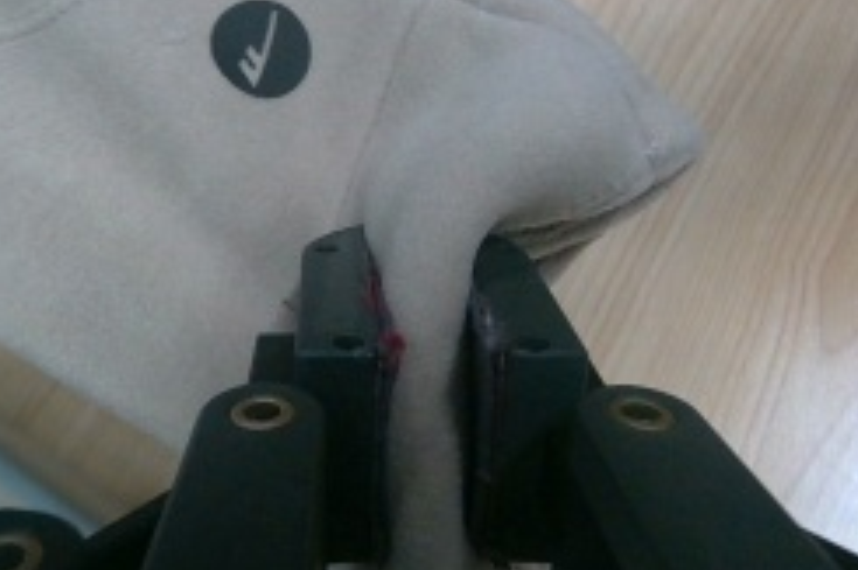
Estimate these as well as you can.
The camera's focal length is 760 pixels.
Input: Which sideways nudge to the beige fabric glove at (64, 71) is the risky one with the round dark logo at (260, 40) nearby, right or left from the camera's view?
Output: right
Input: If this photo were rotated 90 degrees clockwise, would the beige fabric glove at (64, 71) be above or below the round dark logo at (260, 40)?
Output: above
